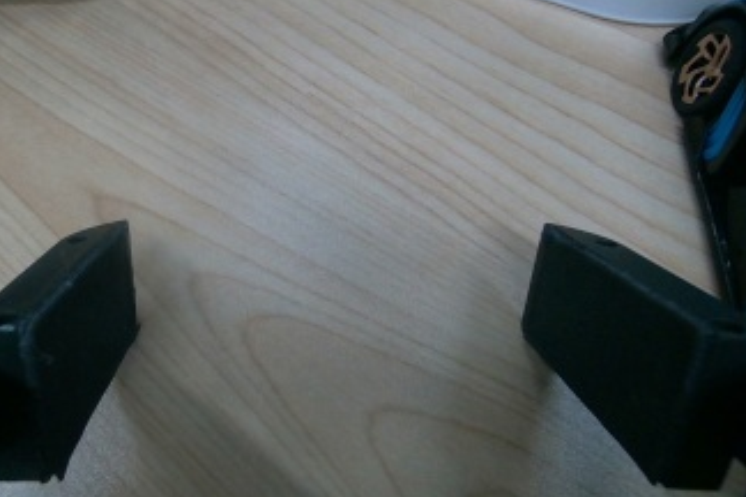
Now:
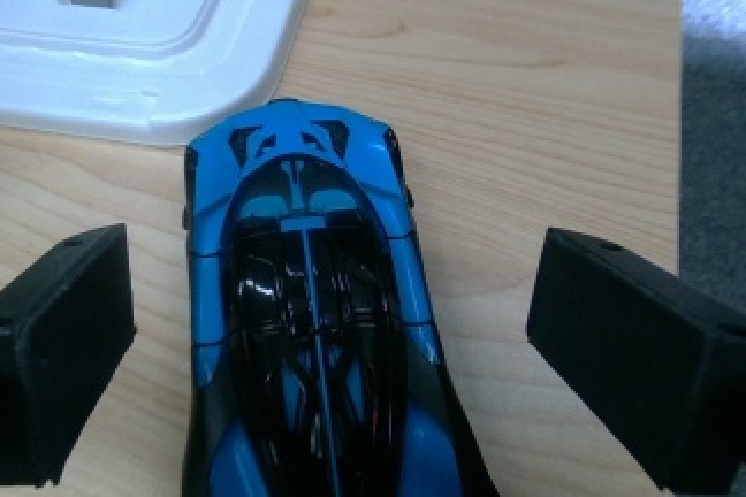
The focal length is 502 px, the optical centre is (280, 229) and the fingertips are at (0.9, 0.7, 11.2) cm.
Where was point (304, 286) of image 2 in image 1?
out of view
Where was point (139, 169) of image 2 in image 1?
[575, 37]
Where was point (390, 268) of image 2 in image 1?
out of view
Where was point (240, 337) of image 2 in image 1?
out of view
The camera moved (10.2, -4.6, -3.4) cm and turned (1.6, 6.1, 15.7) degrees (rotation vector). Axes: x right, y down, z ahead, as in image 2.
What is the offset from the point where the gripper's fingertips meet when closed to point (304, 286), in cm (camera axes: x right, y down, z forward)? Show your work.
Match in image 1: out of view, so can't triangulate
Estimated depth ≈ 12.3 cm
Right of the camera = (x - centre x) · depth / focal length = (304 - 280) · 12.3 / 502 = 0.6 cm
Down from the camera = (y - centre y) · depth / focal length = (286 - 229) · 12.3 / 502 = 1.4 cm
From the fingertips = (right, down, depth) - fingertips = (0.6, 1.4, 12.3) - (0.9, 0.7, 11.2) = (-0.3, 0.7, 1.1) cm
Between the fingers? maybe
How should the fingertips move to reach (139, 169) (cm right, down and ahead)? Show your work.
Match in image 1: (575, 37)
Lens distortion: small
Corrected for the turn = (575, 37) rotated by (-1.6, -6.1, -15.7) degrees = (449, 0)
Disparity in x = 449 - 139 = 310 px
Pixels from centre = 449 - 280 = 169 px
Depth = (focal length · move right - pixels from centre · move ahead) / disparity = (502 · 10.2 - 169 · (-3.4)) / 310 = (5120.4 - (-574.6)) / 310 = 5695 / 310 = 18.4 cm
Right of the camera = (x - centre x) · depth / focal length = (139 - 280) · 18.4 / 502 = -5.2 cm
Down from the camera = (y - centre y) · depth / focal length = (169 - 229) · 18.4 / 502 = -2.2 cm
From the fingertips = (right, down, depth) - fingertips = (-5.2, -2.2, 18.4) - (0.9, 0.7, 11.2) = (-6.1, -2.9, 7.2) cm
Between the fingers? no
